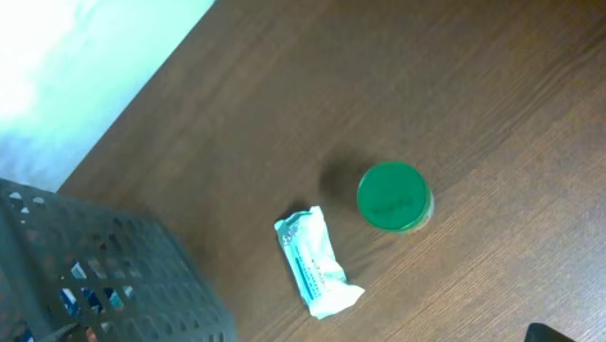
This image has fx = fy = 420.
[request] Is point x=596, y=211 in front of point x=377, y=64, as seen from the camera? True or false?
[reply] true
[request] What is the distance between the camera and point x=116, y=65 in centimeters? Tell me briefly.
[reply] Roughly 58.2 cm from the viewpoint.
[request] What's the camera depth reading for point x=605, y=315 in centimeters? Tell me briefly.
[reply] Depth: 37.7 cm.
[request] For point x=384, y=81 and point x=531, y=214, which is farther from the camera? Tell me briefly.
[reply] Farther: point x=384, y=81
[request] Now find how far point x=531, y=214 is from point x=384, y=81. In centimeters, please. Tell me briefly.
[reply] About 22.0 cm, straight-line.
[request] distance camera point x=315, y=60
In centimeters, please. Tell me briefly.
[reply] Depth: 53.9 cm.
